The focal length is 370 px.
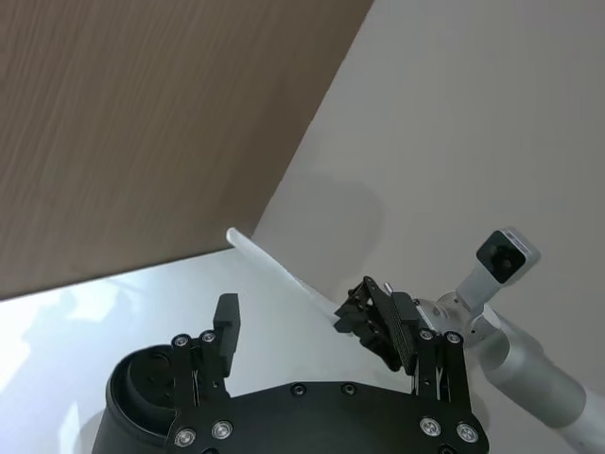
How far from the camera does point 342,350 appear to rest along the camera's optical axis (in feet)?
2.199

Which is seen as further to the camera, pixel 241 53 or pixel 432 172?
pixel 432 172

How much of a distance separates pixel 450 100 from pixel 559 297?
1.318ft

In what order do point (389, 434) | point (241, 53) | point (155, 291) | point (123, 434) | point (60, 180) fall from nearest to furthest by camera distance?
point (389, 434)
point (123, 434)
point (60, 180)
point (241, 53)
point (155, 291)

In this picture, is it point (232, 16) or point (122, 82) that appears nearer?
point (122, 82)

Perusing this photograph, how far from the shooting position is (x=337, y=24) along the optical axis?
695 millimetres

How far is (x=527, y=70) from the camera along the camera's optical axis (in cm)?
60.7

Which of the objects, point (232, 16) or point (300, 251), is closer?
point (232, 16)

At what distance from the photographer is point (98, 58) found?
349 millimetres

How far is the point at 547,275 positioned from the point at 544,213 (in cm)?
11.3

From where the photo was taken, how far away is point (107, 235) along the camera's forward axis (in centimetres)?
48.4

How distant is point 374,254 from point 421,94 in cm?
32.9

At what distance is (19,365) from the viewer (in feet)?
1.208

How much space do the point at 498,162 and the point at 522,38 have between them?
201 millimetres

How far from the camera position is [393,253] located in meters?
0.771

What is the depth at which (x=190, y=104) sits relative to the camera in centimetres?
48.8

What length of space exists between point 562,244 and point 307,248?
488 mm

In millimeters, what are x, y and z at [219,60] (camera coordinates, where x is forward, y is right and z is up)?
(486, -108, 222)

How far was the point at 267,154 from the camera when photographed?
2.450 ft

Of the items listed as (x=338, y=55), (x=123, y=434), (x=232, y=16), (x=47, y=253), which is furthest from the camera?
(x=338, y=55)

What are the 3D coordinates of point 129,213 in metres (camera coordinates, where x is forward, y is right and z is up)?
(0.497, -0.232, 0.021)

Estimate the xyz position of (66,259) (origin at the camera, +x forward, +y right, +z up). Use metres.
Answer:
(0.447, -0.285, -0.037)

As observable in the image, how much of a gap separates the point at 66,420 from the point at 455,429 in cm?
36.4
